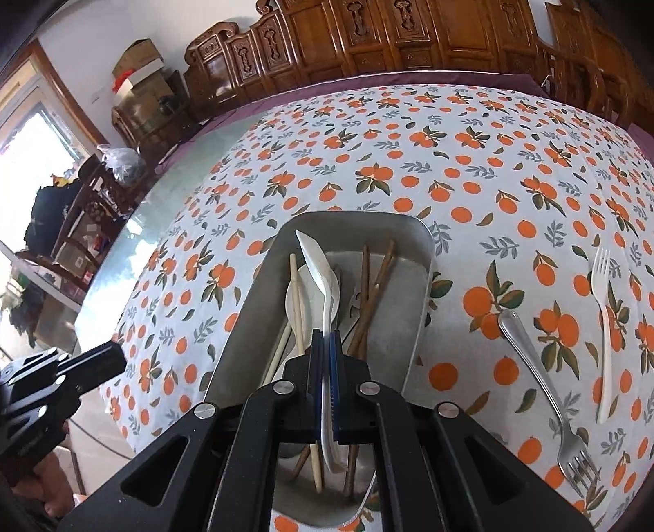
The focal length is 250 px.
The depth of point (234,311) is 9.8 inches.
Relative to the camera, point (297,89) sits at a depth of 40.1 inches.
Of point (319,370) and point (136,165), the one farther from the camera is point (136,165).
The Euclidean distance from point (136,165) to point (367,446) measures 76.3 inches.
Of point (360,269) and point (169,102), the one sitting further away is point (169,102).
